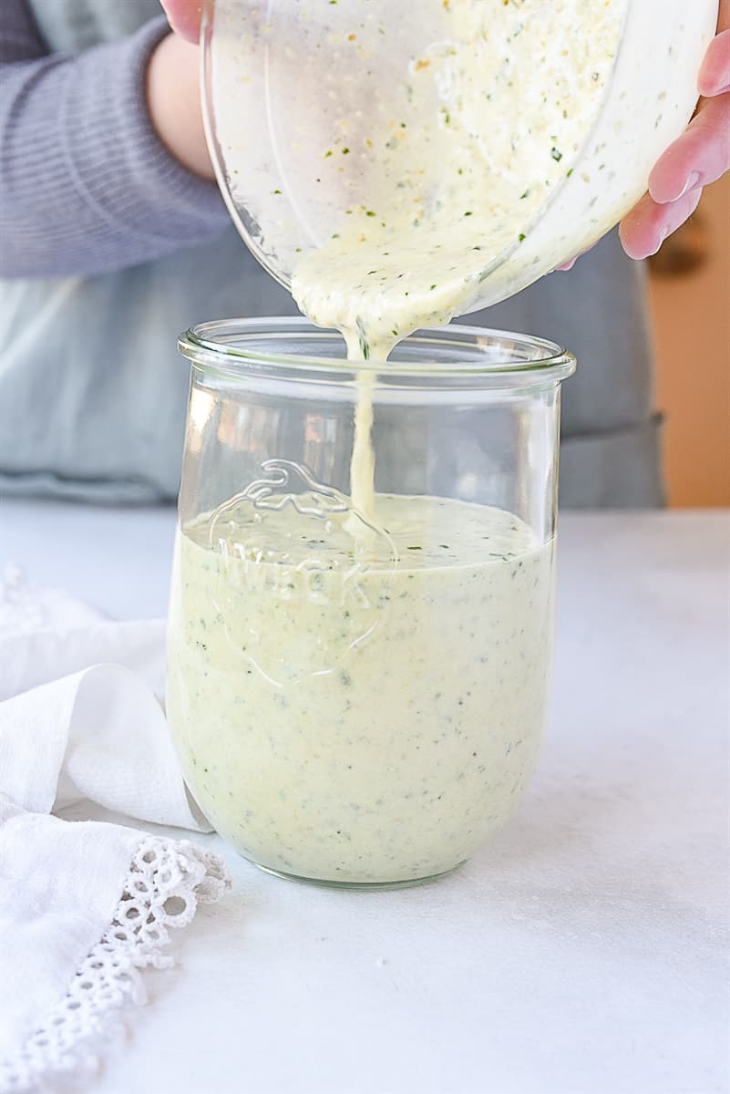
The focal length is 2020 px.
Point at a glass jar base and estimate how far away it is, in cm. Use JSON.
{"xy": [353, 885], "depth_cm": 55.1}
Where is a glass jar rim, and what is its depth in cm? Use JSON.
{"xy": [404, 362], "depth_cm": 59.7}
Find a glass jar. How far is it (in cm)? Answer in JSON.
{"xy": [355, 603], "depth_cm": 51.7}
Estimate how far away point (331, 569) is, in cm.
51.9
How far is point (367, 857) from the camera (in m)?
0.54
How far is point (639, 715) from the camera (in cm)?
68.1
